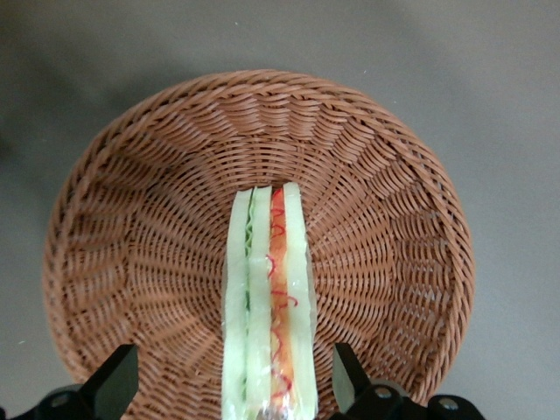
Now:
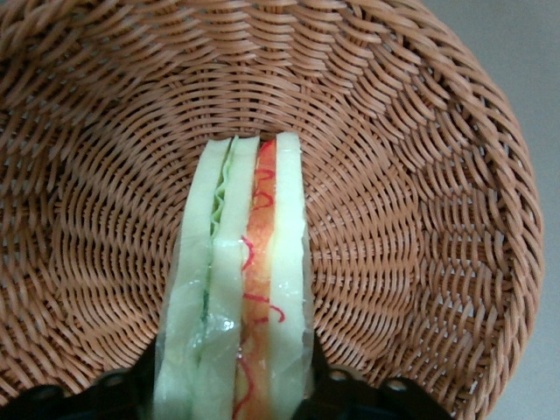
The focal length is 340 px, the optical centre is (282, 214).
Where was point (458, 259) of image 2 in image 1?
[420, 259]
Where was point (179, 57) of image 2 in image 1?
[212, 136]
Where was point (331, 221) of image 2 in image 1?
[326, 240]
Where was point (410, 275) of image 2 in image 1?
[389, 273]
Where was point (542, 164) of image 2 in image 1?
[479, 183]
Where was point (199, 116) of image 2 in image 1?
[227, 174]
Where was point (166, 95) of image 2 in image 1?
[204, 162]
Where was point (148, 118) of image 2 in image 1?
[192, 178]
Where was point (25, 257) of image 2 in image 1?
[112, 282]
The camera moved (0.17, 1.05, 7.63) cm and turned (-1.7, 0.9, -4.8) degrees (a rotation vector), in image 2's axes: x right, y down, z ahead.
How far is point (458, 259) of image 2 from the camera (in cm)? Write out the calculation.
Same point in image 1: (420, 259)
Lens distortion: small
Without the rotation = (420, 259) rotated by (1.7, -0.9, 4.8) degrees = (410, 260)
Shift in x = 410 − 458 = -48 px
Pixels from centre = 410 − 282 = 128 px
Depth = (focal length × move right − pixels from centre × move ahead) / shift = (340 × 0.17 − 128 × 7.63) / (-48) = (57.8 − 976.64) / (-48) = -918.84 / (-48) = 19.1 cm
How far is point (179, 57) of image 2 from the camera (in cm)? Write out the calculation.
Same point in image 1: (212, 136)
Lens distortion: small
Without the rotation = (212, 136) rotated by (1.7, -0.9, 4.8) degrees = (213, 119)
Shift in y = 119 − 57 = 62 px
Pixels from centre = 119 − 214 = -95 px
Depth = (focal length × move down − pixels from centre × move ahead) / shift = (340 × 1.05 − (-95) × 7.63) / 62 = (357 − (-724.85)) / 62 = 1081.85 / 62 = 17.4 cm
